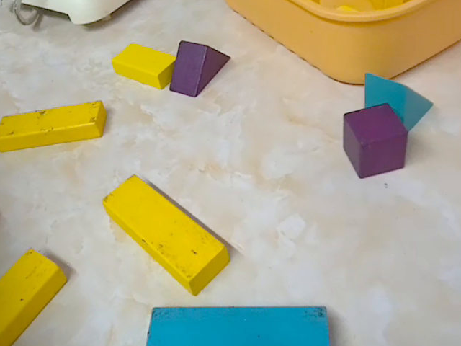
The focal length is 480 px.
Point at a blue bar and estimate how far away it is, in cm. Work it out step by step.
Pixel: (236, 342)
Opposite edges: (145, 345), (330, 344)
Apparent size = √((330 − 145)² + (345 − 344)²) = 185 px
Actual size ≈ 9.1 cm
Distance from the camera = focal length × actual size ÷ apparent size = 480 × 9.1 ÷ 185 = 23.6 cm
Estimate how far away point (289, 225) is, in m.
0.30
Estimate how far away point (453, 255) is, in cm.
26.3
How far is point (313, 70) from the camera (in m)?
0.40
